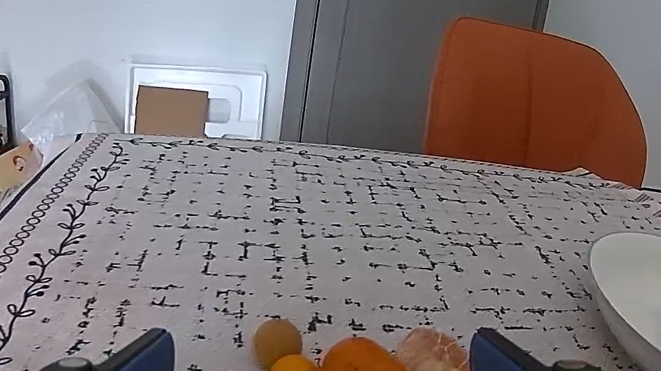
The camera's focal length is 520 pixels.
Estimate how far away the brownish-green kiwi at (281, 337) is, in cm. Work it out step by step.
True size ≈ 2.6 cm
Edge pixels: (254, 353), (297, 329)
Size in pixels = √((297 − 254)² + (353 − 329)²) = 49 px
Distance = focal length × true size ÷ size in pixels = 520 × 2.6 ÷ 49 = 27.6 cm
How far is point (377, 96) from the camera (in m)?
1.779
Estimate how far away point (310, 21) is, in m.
1.639
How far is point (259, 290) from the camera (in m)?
0.318
